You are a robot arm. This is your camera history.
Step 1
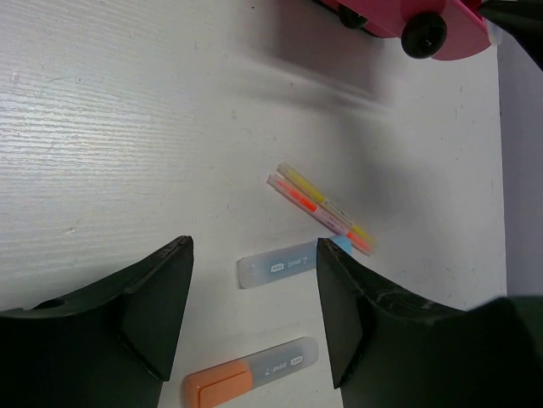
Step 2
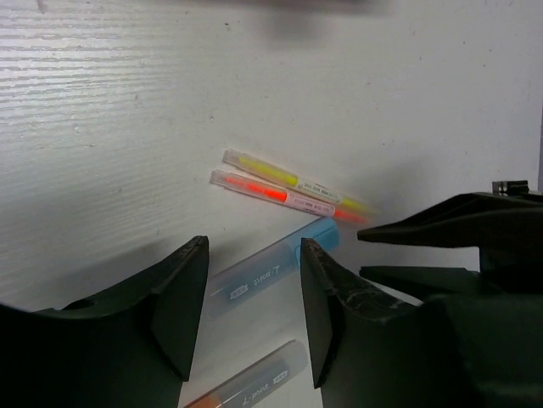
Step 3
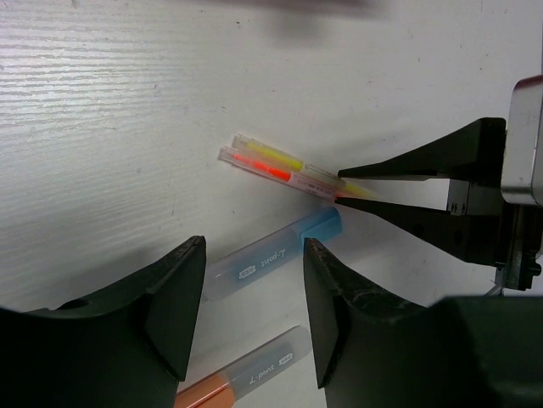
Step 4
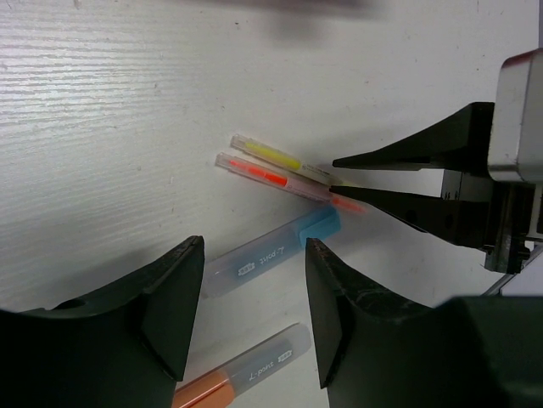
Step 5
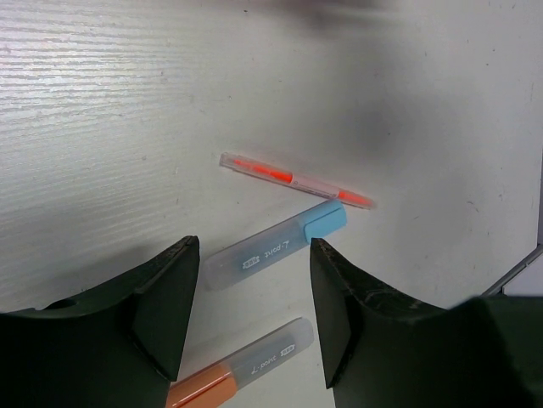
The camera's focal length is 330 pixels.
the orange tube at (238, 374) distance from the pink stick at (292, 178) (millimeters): 138
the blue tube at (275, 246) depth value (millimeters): 224
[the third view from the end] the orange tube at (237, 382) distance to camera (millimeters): 222
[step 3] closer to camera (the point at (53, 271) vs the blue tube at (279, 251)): point at (53, 271)
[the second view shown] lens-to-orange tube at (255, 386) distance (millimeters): 224
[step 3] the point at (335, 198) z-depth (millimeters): 269
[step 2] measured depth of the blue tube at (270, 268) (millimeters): 215
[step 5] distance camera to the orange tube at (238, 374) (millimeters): 222
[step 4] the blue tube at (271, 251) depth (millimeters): 228
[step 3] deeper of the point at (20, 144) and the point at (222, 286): point at (222, 286)
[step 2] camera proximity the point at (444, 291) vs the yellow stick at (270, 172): point at (444, 291)
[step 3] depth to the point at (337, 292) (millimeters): 85
